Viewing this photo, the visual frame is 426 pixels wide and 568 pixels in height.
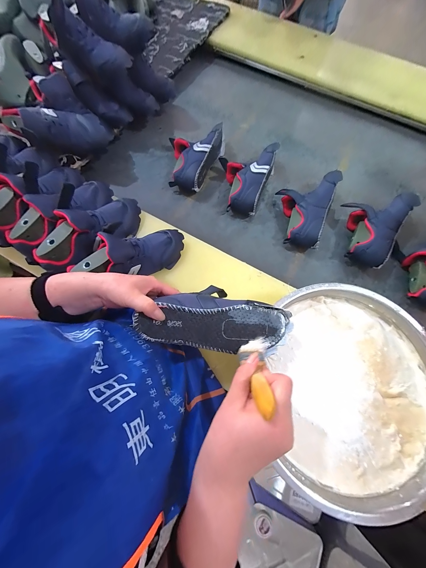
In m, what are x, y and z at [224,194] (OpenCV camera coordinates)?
(0.036, -0.272, 0.624)

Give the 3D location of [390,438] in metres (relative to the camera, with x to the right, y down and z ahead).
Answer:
(0.297, 0.258, 0.342)

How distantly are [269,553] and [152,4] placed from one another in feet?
6.351

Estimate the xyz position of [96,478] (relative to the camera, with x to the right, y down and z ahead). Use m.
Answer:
(-0.088, 0.146, 0.155)

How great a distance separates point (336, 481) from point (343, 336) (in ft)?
0.744

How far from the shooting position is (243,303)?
1.050ft

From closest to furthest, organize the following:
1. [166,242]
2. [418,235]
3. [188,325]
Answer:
1. [188,325]
2. [166,242]
3. [418,235]

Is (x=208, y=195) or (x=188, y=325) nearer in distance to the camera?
(x=188, y=325)

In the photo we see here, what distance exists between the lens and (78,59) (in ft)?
1.814

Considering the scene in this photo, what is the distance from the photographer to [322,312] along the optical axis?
1.334 feet

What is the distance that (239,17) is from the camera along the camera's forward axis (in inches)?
31.24

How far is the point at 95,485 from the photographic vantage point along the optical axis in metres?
0.151

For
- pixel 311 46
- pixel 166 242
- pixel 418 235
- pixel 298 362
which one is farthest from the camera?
pixel 311 46

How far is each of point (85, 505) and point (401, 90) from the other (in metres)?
1.235

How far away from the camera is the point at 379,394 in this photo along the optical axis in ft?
1.201

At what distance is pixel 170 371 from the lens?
338mm

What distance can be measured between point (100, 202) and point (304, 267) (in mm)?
558

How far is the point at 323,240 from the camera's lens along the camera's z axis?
22.58 inches

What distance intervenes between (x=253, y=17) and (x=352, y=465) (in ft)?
4.611

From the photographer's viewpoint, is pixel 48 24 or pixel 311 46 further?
pixel 311 46

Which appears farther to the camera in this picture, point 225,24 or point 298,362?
point 225,24

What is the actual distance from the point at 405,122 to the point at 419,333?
0.784 m

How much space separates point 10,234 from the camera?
0.412 metres
